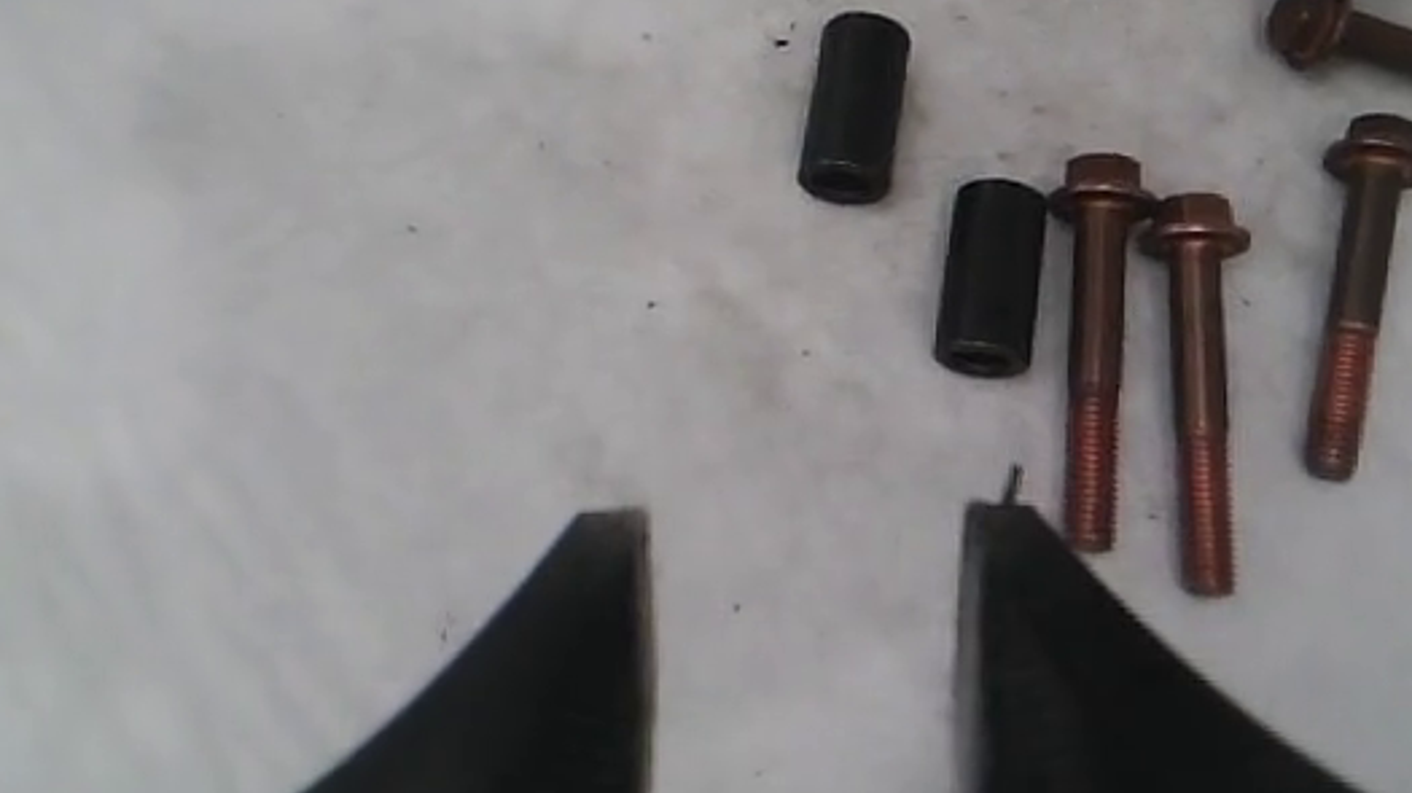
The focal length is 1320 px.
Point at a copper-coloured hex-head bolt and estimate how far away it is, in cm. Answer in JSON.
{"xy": [1195, 232], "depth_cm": 24.6}
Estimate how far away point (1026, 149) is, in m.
0.26
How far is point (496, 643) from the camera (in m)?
0.09
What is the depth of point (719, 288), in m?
0.24
